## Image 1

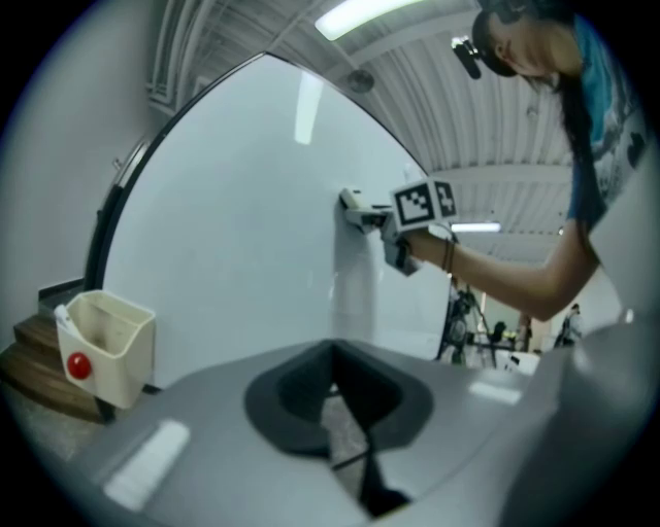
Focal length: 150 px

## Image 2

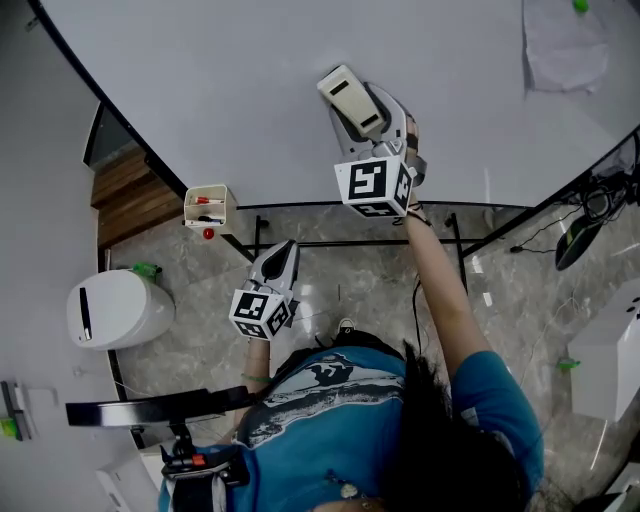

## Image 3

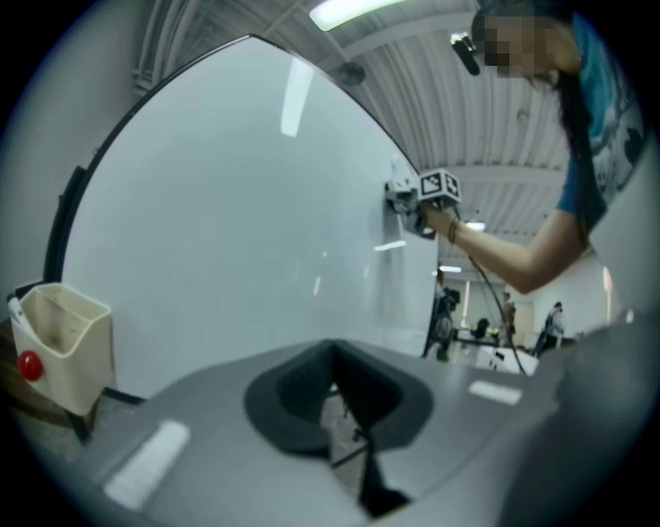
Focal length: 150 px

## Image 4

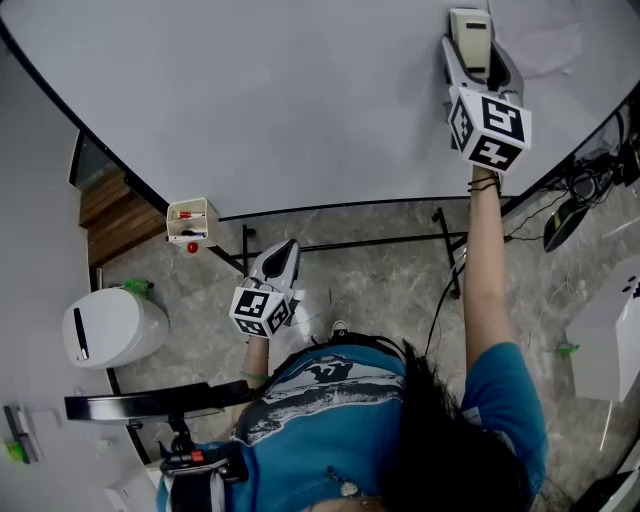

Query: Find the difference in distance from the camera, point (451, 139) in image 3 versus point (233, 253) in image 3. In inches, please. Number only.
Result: 39.5
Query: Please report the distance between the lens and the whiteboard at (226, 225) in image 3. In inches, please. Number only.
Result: 8.0
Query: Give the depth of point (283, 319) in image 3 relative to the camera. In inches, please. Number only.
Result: 10.1
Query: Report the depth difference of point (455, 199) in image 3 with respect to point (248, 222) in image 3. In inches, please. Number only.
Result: 2.4
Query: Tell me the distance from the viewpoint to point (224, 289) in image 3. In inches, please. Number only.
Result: 7.9
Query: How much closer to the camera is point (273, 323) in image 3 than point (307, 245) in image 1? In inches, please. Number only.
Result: 2.1
